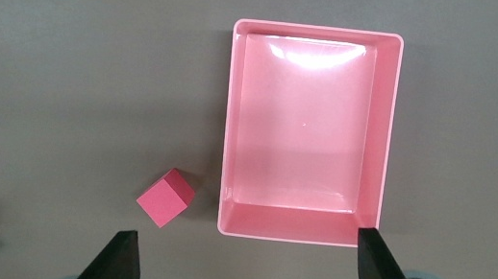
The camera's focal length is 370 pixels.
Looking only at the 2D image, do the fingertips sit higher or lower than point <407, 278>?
higher
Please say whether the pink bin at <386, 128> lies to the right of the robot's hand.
yes
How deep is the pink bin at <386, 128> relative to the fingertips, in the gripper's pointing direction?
37.7 cm
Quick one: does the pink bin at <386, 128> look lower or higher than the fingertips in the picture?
higher
